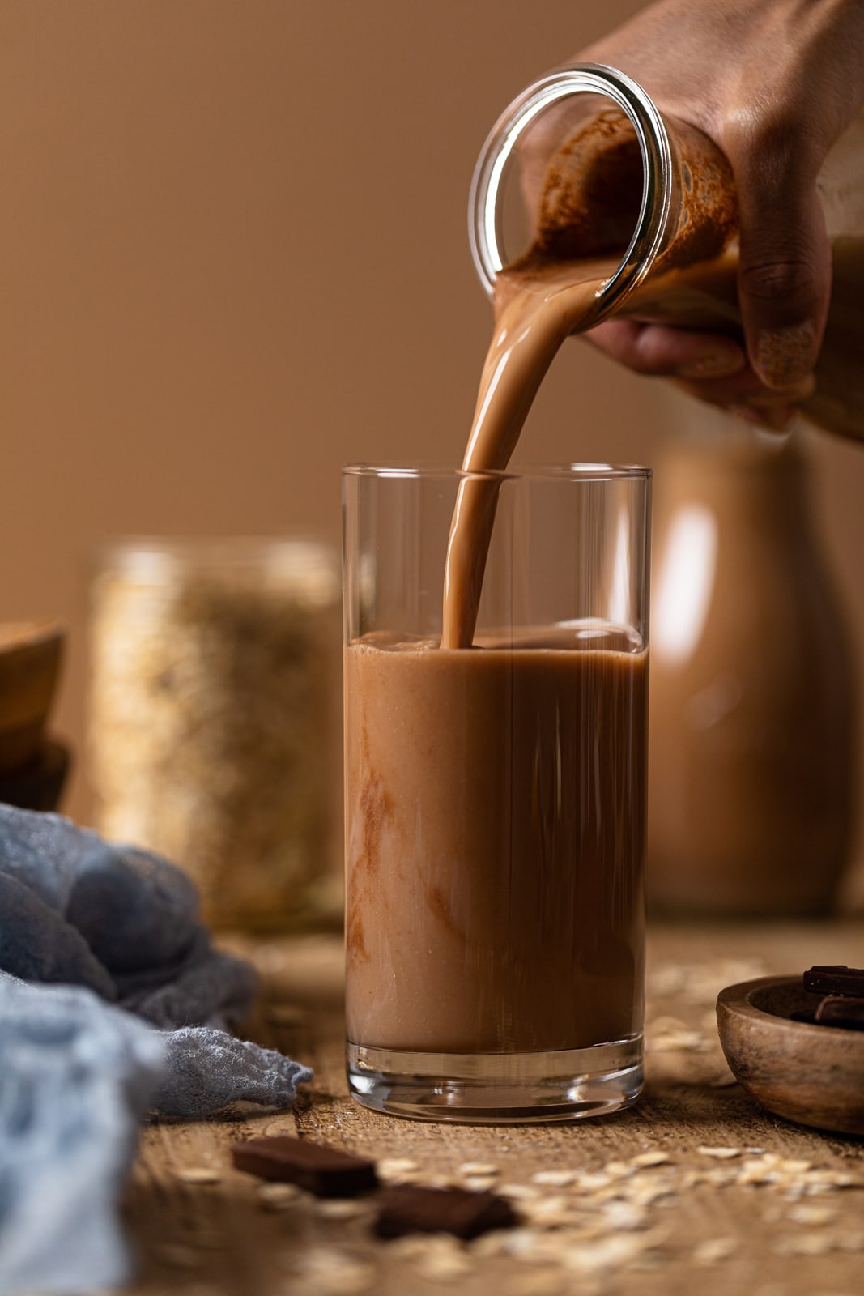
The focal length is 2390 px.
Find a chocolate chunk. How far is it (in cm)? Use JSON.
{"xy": [306, 1165], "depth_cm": 47.3}
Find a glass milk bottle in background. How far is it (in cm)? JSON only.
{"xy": [744, 684], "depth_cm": 78.7}
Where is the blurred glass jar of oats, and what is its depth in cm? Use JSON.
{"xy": [222, 721], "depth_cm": 76.2}
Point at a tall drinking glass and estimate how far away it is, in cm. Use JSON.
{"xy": [499, 796], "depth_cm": 51.8}
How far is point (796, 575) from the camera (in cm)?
79.5
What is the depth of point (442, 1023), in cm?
52.1
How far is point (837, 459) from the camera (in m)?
0.994
